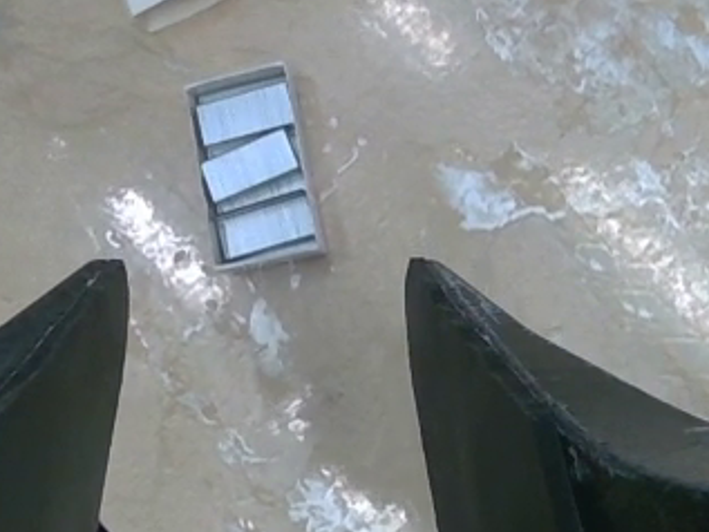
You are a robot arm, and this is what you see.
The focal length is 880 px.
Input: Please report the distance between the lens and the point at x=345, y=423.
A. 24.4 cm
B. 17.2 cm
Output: A
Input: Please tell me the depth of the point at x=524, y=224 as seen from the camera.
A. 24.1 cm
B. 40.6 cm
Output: A
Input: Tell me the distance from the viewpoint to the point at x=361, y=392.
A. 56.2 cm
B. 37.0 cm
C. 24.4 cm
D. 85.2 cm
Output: C
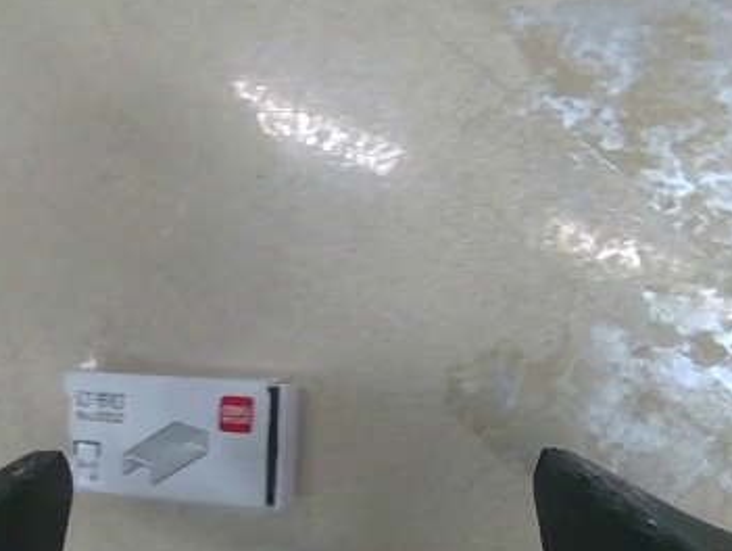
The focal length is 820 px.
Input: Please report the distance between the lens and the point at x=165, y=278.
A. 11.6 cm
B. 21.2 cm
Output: B
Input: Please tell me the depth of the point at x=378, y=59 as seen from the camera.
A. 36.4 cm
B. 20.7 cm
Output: B
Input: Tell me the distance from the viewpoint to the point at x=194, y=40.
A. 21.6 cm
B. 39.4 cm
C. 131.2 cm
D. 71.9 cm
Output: A
